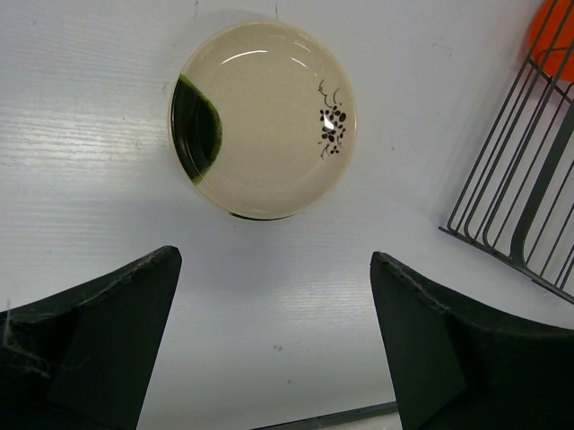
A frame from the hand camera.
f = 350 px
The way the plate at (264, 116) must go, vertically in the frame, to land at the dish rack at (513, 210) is down.
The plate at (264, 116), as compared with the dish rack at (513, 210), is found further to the left in the image.
